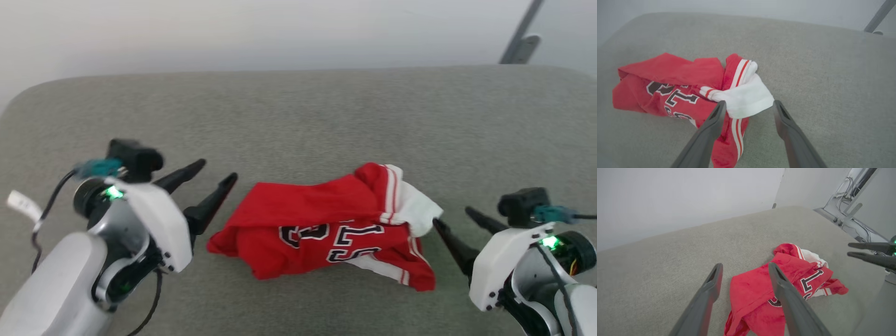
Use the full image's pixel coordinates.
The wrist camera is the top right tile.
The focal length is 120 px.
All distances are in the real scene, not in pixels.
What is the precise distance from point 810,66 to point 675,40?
367mm

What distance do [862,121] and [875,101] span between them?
5.1cm

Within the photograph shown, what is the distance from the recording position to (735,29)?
33.6 cm

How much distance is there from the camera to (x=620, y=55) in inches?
14.26

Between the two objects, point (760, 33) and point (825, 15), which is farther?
point (825, 15)

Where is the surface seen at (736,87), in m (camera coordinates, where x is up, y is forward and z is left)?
(-0.007, 0.173, 0.015)

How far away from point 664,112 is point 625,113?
154mm

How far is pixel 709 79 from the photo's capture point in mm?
194

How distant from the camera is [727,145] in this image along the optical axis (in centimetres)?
15.7

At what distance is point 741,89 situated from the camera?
0.571ft

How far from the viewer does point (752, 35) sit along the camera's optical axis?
31.4cm

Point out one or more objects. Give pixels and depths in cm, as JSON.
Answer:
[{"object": "garment", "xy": [746, 97], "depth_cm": 17.2}]

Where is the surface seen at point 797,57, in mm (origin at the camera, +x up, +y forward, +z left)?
(57, 260, -114)

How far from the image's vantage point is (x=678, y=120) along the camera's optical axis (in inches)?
8.94

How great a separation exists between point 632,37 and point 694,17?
24.1cm

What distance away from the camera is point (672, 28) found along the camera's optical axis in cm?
38.9

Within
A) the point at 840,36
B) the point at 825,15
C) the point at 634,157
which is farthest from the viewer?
the point at 825,15

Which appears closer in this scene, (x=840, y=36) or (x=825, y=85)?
(x=825, y=85)
